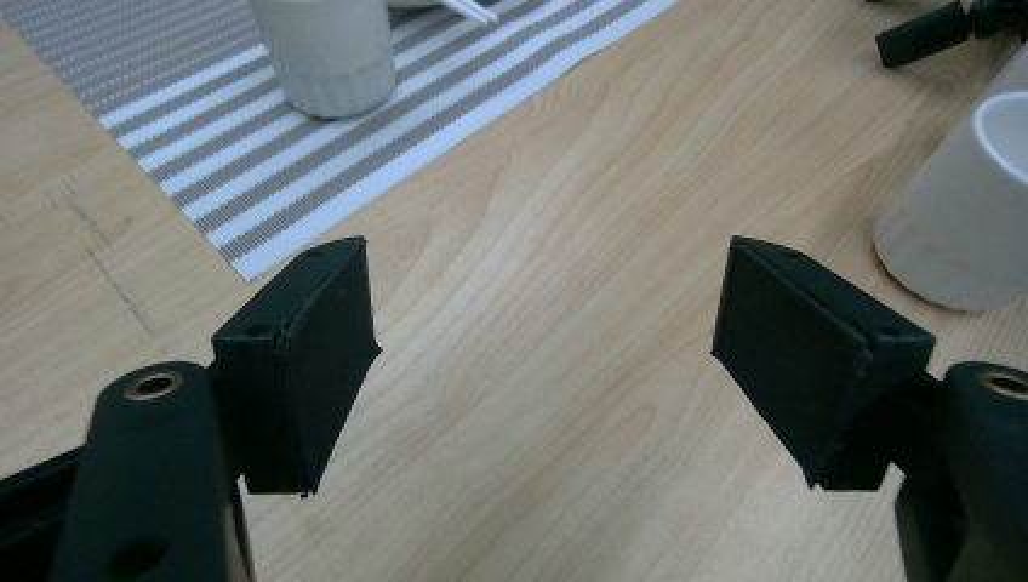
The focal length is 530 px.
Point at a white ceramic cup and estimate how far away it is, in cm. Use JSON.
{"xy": [951, 234], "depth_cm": 20.4}
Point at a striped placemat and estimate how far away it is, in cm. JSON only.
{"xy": [265, 173], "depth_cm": 26.1}
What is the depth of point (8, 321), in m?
0.213
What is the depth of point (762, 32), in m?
0.344
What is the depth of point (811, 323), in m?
0.081
